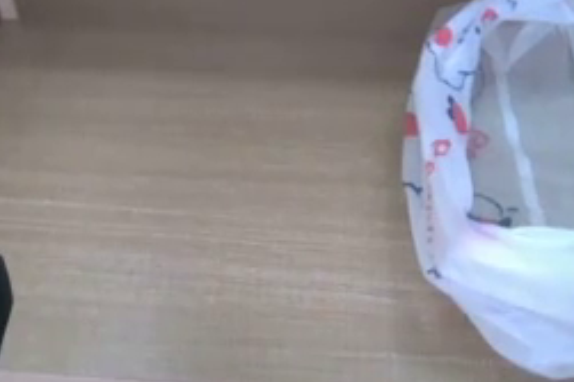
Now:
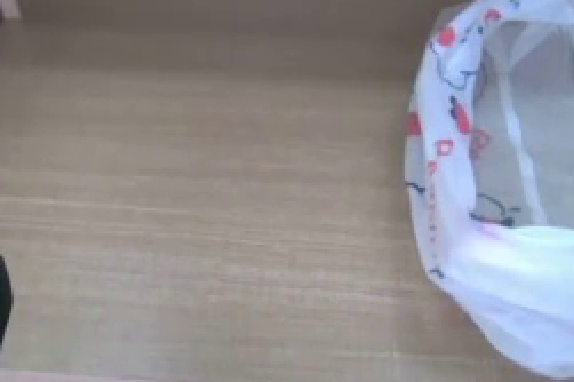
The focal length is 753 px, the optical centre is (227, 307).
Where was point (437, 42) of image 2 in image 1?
[435, 42]
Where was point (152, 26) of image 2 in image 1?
[149, 26]
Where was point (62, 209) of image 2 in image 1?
[60, 210]
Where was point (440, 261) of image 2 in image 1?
[437, 262]
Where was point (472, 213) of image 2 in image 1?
[469, 214]
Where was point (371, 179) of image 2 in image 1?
[369, 179]
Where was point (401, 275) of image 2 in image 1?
[399, 276]
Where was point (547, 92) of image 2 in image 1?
[545, 91]
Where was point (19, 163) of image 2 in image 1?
[17, 164]
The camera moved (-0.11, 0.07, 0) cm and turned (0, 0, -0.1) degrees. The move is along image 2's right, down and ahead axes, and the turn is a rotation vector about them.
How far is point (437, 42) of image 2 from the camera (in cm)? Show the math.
In image 1: (435, 42)
Lens distortion: small
Corrected for the turn = (435, 42) rotated by (0, 0, 0.1) degrees = (435, 42)
Disparity in x = 435 - 437 = -2 px, too small to triangulate
Estimated depth: about 52.6 cm
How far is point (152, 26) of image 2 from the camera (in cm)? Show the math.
In image 1: (149, 26)
Lens distortion: small
Corrected for the turn = (149, 26) rotated by (0, 0, 0.1) degrees = (149, 26)
Disparity in x = 149 - 152 = -3 px, too small to triangulate
Estimated depth: about 60.7 cm
